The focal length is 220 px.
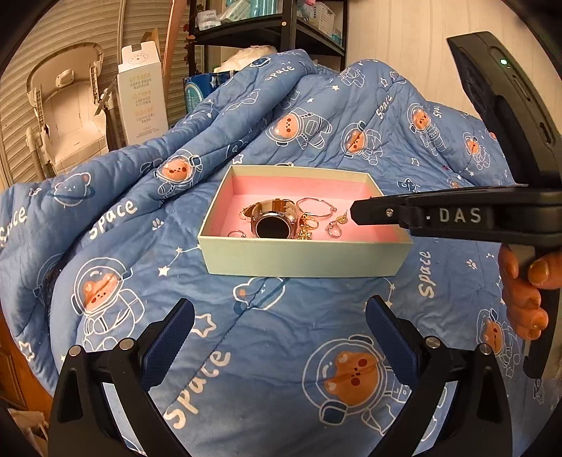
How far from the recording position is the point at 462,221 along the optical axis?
64mm

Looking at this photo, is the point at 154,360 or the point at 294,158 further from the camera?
the point at 294,158

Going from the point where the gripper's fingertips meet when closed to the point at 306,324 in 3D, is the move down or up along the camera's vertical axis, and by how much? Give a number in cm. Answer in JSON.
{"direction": "down", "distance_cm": 3.8}

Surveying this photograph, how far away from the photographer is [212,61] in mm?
1321

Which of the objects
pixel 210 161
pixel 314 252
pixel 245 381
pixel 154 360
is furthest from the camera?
pixel 210 161

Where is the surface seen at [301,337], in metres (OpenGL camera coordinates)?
(0.016, -0.080, -0.158)

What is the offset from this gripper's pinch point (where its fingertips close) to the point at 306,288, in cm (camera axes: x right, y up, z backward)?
(2.4, -1.3, -6.5)

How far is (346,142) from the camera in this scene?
1.225 ft

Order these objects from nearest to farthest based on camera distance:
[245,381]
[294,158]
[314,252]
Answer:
[245,381] < [314,252] < [294,158]

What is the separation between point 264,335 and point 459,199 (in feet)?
0.516

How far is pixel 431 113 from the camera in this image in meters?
0.392

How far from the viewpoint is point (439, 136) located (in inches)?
14.71

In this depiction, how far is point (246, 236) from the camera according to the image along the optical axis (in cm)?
24.6

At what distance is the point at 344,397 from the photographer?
0.385ft

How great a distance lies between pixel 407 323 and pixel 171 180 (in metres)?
0.306

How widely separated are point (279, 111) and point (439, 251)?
0.398 meters

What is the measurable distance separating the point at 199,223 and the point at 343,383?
22.7 cm

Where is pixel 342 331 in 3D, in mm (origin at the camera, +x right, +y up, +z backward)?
(51, -79, -162)

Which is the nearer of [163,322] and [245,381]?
[163,322]

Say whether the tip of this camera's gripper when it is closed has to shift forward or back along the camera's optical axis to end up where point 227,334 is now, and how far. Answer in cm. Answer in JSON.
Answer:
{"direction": "forward", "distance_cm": 2.5}

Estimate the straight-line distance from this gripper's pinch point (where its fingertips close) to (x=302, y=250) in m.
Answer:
0.058

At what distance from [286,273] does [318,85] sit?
0.389 m

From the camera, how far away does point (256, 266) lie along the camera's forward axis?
19.4 cm

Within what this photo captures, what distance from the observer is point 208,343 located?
0.480ft

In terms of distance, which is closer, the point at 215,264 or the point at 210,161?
the point at 215,264

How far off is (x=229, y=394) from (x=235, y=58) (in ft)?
2.843

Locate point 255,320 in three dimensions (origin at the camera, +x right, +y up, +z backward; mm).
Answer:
(-21, -69, -168)
